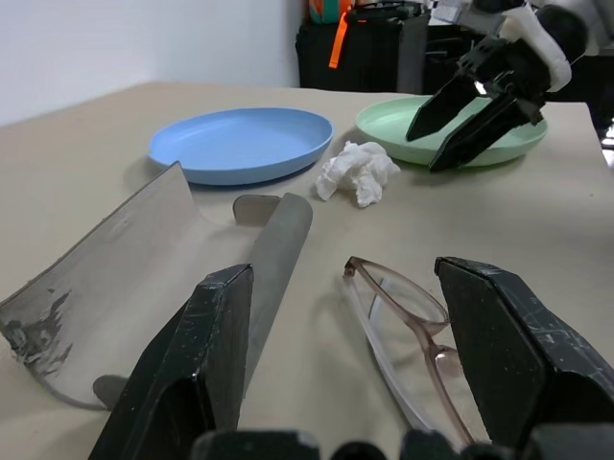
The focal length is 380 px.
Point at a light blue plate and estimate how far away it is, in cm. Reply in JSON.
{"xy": [237, 134], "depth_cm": 42.9}
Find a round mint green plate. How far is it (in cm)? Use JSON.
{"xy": [385, 122], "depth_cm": 45.3}
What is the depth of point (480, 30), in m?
0.29
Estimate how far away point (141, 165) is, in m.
0.38
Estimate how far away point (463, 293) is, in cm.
8.9
